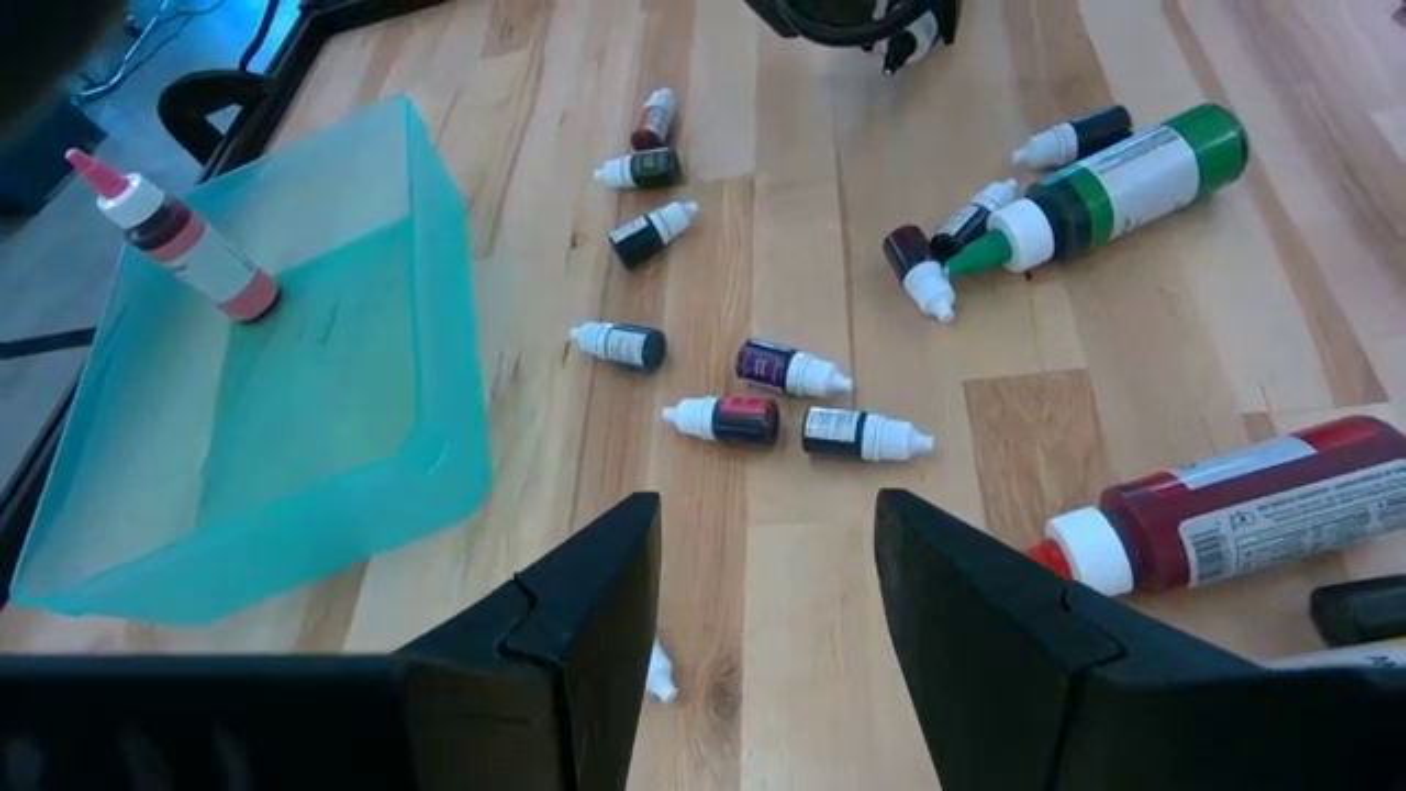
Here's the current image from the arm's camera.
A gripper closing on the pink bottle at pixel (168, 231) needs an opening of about 3.3 centimeters.
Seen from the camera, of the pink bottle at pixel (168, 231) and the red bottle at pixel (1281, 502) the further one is the pink bottle.
